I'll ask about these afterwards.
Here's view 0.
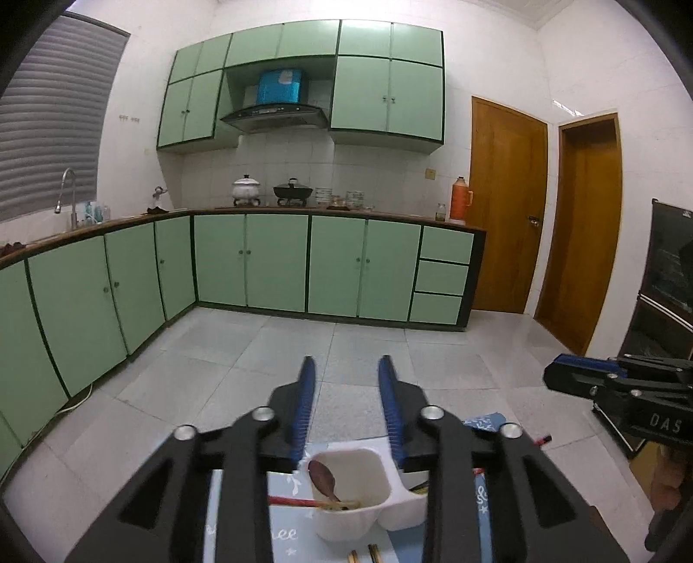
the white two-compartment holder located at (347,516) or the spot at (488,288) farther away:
The spot at (488,288).
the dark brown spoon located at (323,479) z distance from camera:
0.20 m.
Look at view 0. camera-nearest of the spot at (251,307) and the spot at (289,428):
The spot at (289,428).
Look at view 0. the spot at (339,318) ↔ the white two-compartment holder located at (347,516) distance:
1.74 m.
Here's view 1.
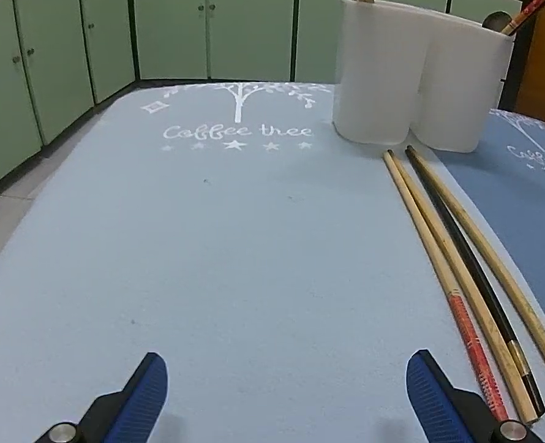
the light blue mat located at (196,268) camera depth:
0.19 m.
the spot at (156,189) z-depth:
0.25 m.
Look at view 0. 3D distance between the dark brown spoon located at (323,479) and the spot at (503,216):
2.50 m.
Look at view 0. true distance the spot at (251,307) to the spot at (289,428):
1.97 m.
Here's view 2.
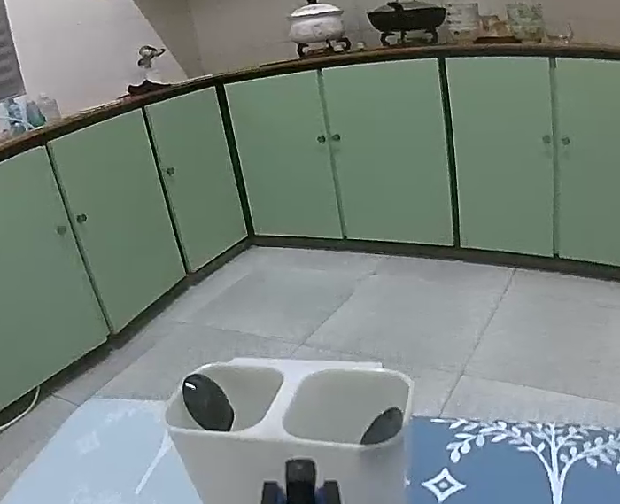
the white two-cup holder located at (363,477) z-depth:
0.28 m.
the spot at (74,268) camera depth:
1.60 m.
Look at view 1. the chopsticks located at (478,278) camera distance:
0.18 m.
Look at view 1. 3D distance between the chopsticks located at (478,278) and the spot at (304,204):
0.12 m.
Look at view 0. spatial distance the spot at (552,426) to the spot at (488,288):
1.58 m.
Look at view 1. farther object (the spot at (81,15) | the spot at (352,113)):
The spot at (81,15).
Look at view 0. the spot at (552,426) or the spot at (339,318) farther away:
The spot at (339,318).
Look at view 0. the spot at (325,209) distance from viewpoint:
1.69 m.
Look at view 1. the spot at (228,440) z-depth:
0.12 m.
